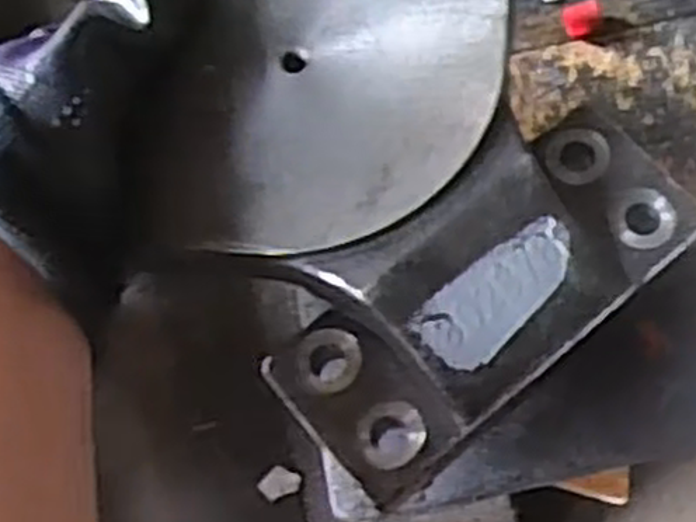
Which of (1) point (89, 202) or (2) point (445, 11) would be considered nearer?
(1) point (89, 202)

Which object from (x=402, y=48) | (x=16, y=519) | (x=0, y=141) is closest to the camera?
(x=16, y=519)

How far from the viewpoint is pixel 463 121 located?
13.19 inches

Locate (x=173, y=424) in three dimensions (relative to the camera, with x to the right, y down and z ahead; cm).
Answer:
(-11.2, 10.6, 71.3)

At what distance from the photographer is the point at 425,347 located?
326 mm

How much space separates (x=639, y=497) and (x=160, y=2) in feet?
1.497

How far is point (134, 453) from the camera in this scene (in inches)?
27.59

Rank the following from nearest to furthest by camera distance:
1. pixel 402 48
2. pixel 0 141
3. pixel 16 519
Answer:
pixel 16 519 < pixel 0 141 < pixel 402 48

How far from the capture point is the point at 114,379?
70.5 cm

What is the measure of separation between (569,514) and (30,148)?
45.5 centimetres

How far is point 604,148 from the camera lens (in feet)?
1.147

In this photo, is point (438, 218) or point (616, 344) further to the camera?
point (616, 344)

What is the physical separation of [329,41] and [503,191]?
0.077m

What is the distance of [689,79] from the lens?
0.413 metres

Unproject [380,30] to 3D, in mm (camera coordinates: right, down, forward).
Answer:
(11, -75, 351)

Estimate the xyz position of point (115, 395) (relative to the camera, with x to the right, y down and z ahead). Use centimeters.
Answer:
(-14.6, 8.5, 70.4)

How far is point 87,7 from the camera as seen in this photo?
336 millimetres

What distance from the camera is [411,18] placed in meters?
0.350

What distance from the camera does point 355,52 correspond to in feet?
1.148

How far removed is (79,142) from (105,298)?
46 mm

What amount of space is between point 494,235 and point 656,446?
0.347 ft

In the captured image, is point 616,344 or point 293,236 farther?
point 616,344
